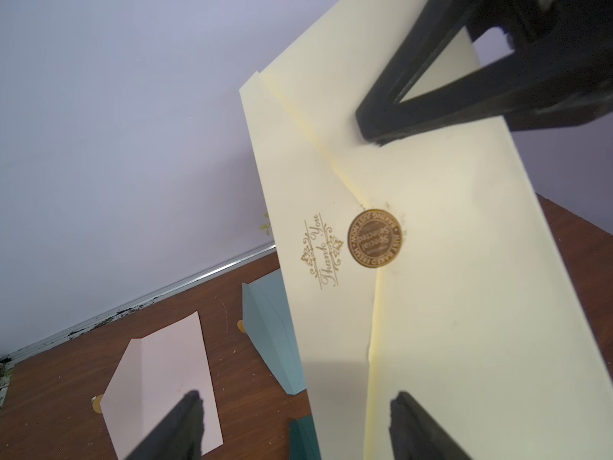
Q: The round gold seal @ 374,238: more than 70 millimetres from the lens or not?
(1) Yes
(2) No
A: 1
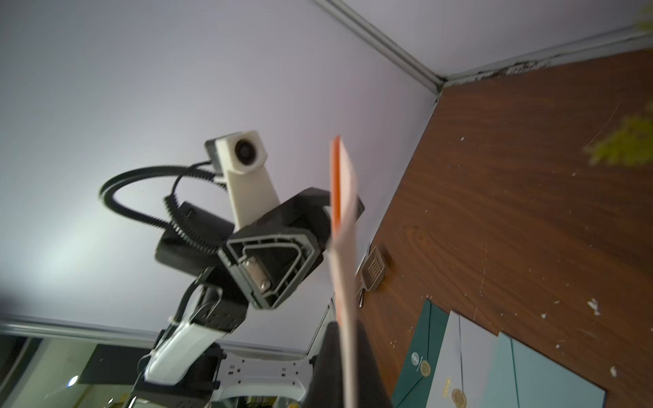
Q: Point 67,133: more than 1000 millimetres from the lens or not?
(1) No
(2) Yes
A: 1
